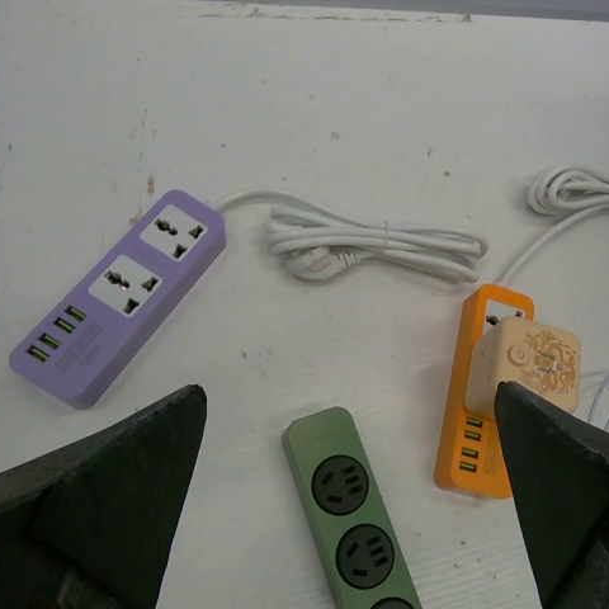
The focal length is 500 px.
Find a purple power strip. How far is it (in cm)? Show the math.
Pixel: (75, 352)
Edges: (43, 387), (211, 209)
Apparent size = √((211 - 43)² + (387 - 209)²) = 245 px
Actual size ≈ 15.6 cm
Distance = focal length × actual size / apparent size = 500 × 15.6 / 245 = 31.8 cm
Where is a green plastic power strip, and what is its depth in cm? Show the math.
Pixel: (352, 529)
Edges: (312, 530), (383, 505)
Apparent size = √((383 - 312)² + (530 - 505)²) = 75 px
Actual size ≈ 4.6 cm
Distance = focal length × actual size / apparent size = 500 × 4.6 / 75 = 30.7 cm
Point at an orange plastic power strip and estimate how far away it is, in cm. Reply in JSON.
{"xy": [470, 466], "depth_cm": 33.7}
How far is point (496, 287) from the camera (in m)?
0.39
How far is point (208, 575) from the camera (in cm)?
30.2
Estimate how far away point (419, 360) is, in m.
0.39
